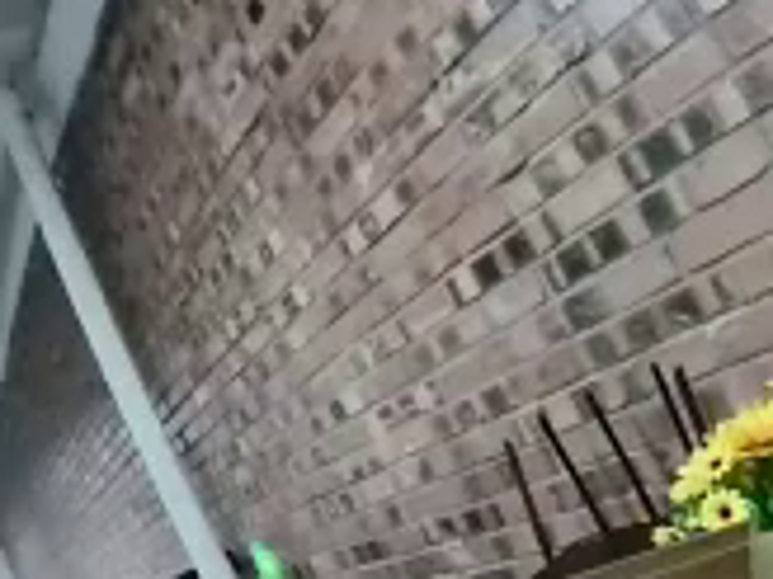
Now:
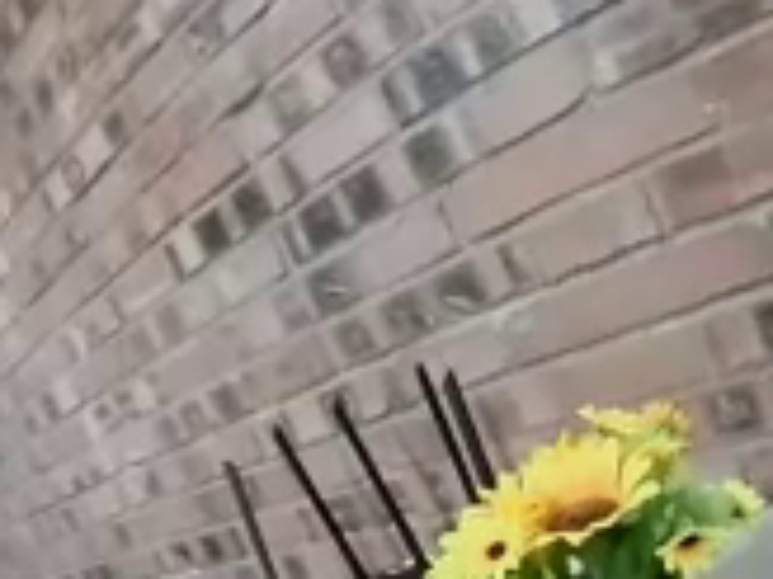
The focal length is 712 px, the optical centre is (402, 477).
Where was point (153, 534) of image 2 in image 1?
[421, 512]
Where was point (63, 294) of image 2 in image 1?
[355, 319]
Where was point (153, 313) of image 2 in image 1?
[435, 333]
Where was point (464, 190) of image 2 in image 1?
[682, 236]
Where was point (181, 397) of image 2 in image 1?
[456, 398]
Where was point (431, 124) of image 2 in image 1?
[657, 189]
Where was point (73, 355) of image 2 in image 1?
[361, 368]
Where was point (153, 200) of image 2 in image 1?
[437, 246]
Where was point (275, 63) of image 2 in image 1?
[536, 145]
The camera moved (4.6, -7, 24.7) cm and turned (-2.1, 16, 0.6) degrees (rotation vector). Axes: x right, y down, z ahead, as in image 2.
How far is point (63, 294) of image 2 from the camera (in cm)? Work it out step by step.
Match in image 1: (355, 319)
Lens distortion: too large to triangulate
Depth ≈ 93.7 cm
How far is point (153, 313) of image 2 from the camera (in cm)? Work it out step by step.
Match in image 1: (435, 333)
Lens distortion: too large to triangulate
Depth ≈ 85.6 cm
